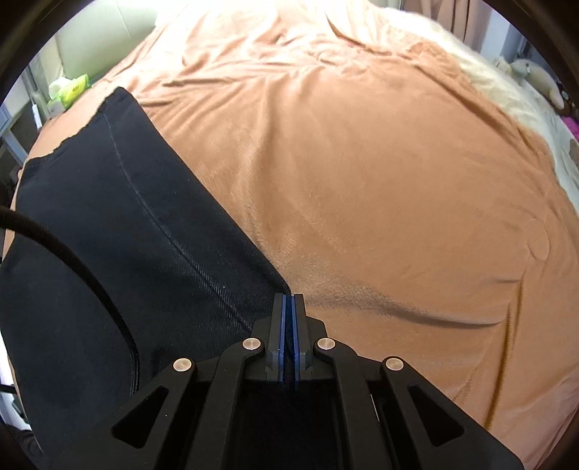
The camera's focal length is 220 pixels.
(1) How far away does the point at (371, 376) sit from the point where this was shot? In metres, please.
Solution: 0.07 metres
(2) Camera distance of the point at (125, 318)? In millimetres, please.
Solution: 116 millimetres
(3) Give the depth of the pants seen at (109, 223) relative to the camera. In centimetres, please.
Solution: 14 centimetres
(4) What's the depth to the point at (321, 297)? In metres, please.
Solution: 0.12 metres
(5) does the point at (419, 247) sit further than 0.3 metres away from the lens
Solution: no
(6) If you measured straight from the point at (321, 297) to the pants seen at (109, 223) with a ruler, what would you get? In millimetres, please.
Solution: 170 millimetres
